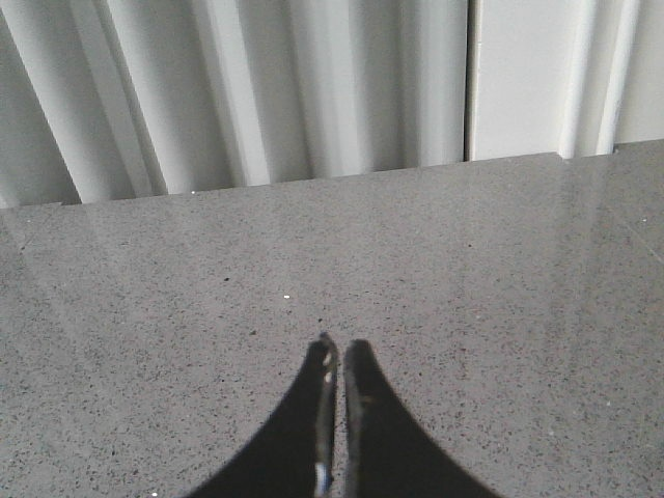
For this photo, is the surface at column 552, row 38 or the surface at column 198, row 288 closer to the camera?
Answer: The surface at column 198, row 288
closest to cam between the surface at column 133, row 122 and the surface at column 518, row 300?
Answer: The surface at column 518, row 300
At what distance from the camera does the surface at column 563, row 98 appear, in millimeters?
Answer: Approx. 638 mm
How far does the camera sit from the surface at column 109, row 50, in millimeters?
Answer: Approx. 624 mm
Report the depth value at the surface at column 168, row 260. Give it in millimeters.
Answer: Approx. 559 mm
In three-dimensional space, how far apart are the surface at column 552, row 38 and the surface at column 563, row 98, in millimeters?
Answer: Approx. 76 mm
